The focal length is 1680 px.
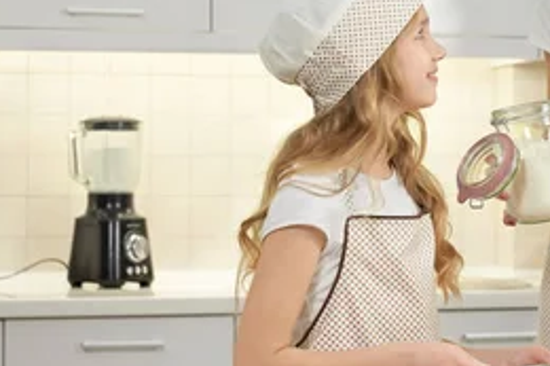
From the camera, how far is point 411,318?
2.08 metres

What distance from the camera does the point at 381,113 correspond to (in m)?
2.08

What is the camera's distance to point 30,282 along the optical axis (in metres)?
3.92

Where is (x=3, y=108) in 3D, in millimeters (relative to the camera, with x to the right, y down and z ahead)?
(-647, -176, 3993)

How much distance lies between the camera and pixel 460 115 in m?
4.19

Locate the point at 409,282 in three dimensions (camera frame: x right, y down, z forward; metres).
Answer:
(0.17, 0.12, 2.08)

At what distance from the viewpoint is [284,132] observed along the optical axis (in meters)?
4.13

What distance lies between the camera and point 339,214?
2035 mm

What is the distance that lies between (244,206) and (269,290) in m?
2.17

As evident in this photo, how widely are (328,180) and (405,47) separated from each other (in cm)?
19

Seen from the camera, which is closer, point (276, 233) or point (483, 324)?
point (276, 233)

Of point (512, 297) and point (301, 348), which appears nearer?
point (301, 348)

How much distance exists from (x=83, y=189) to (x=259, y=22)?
2.07 ft

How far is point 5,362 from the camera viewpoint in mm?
3425

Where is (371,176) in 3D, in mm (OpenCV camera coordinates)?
(120, -8, 2095)

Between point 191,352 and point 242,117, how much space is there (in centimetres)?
79

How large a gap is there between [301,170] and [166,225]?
6.74 ft

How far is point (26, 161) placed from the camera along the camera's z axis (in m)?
4.01

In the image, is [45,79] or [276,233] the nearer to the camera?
[276,233]

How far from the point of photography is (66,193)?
4020 millimetres

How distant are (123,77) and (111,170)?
32 centimetres
